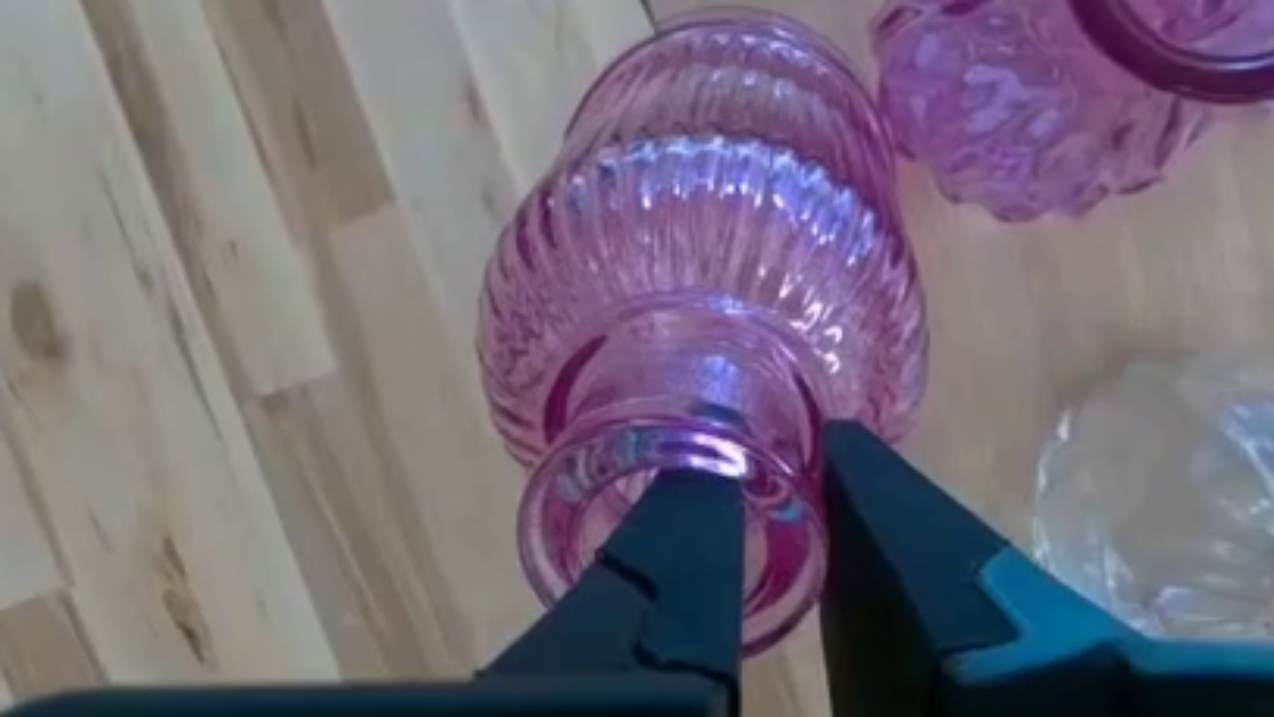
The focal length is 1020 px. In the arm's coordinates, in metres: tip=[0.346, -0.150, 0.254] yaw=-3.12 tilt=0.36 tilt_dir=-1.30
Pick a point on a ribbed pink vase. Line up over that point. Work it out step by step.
Ribbed pink vase: pixel (702, 314)
Spot straight below the gripper: (773, 470)
Offset right in the picture ≈ -0.008 m
Offset up in the picture ≈ 0.016 m
Picture right, in the arm's axes = (cos(yaw), sin(yaw)) = (cos(-3.12), sin(-3.12)) = (-1.000, -0.022)
Picture up, in the arm's axes = (-sin(yaw), cos(yaw)) = (0.022, -1.000)
Move = offset right × picture right + offset up × picture up = -0.008 × (-1.000, -0.022) + 0.016 × (0.022, -1.000) = (0.008, -0.016) m
Goal = tip + move = (0.346, -0.150) + (0.008, -0.016) = (0.354, -0.166) m
Distance to move = √(0.008² + (-0.016)²) = 0.018 m
Already lined up (within 0.02 m)? 0.018 < 0.02, so yes
